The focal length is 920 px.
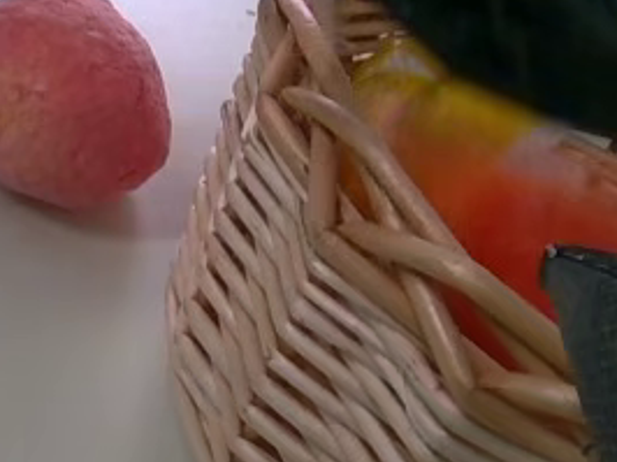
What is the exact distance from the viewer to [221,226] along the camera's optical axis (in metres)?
0.192

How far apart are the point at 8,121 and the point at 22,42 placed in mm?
20

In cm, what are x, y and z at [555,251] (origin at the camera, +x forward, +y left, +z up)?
(10.7, -2.7, -0.2)

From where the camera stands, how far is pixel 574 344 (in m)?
0.103

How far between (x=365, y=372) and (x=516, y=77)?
0.176ft

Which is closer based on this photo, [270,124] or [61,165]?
[270,124]

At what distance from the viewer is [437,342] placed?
14.0cm

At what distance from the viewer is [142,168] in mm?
247

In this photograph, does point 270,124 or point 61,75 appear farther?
point 61,75

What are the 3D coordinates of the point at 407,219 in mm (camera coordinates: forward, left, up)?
(141, -14, 2)

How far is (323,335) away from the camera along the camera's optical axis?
0.524 ft

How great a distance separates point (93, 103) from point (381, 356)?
0.384 ft

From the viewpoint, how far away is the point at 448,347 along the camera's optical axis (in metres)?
0.140

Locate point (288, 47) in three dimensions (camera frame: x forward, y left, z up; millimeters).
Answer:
(166, 4, 33)

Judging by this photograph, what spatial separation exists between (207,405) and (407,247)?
3.29 inches

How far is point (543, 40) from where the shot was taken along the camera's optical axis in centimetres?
12.6

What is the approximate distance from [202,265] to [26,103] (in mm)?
68

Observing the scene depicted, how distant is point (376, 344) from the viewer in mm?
151

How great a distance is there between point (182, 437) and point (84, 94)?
9.0 centimetres

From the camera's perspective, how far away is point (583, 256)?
103 mm
